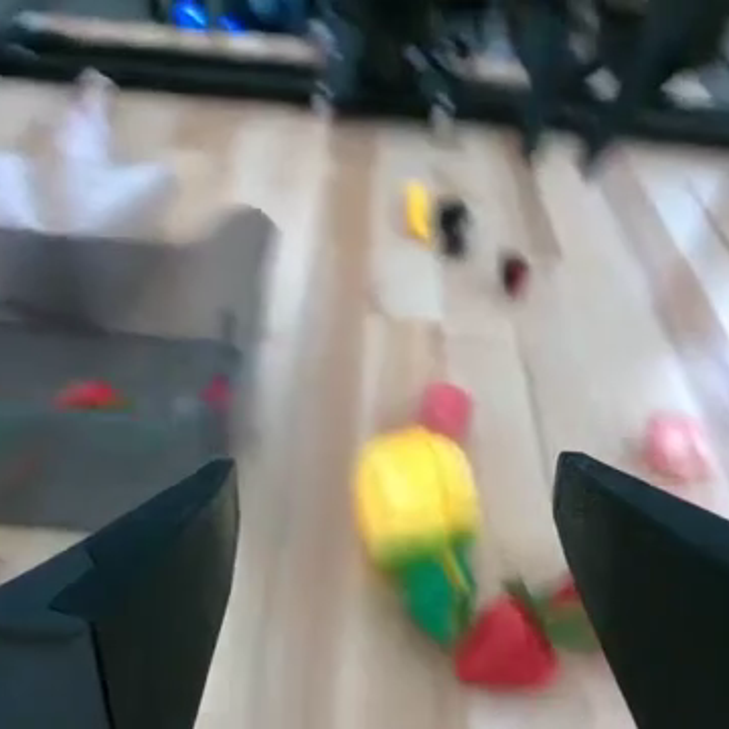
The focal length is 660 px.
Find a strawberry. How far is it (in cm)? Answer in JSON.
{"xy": [509, 661], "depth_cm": 22.4}
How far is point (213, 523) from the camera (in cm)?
9.0
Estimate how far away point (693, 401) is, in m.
0.353
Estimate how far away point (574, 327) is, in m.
0.393
